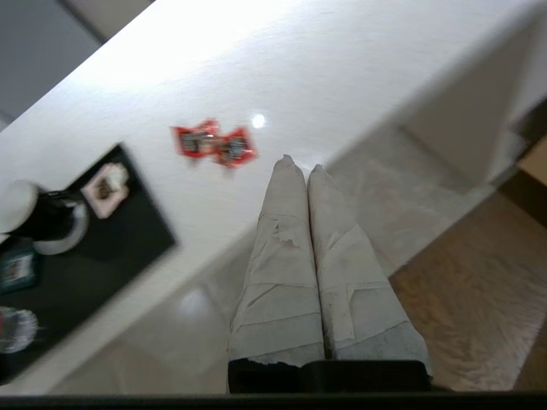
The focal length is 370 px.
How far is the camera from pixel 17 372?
21.16 inches

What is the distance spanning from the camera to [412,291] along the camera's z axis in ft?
4.230

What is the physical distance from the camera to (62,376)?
523 mm

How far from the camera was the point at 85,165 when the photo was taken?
656 millimetres

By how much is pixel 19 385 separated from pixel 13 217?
241mm

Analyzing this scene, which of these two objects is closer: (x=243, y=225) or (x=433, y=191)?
(x=243, y=225)

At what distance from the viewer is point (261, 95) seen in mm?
584

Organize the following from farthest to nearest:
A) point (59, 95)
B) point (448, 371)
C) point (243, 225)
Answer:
1. point (448, 371)
2. point (59, 95)
3. point (243, 225)

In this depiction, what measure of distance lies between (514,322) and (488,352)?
126mm

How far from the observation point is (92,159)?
65.6 centimetres

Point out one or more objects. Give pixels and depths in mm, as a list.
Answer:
- sachets (215,144): 577 mm

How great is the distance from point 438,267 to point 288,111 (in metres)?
0.988

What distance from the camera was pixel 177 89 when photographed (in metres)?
0.649

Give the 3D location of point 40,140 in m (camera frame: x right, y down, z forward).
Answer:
(-0.456, -0.127, 0.719)

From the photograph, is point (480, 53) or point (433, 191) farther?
point (433, 191)

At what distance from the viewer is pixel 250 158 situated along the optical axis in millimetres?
546

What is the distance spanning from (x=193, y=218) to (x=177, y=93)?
0.807 feet

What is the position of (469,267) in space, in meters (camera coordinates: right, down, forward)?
(0.672, 0.216, 1.262)
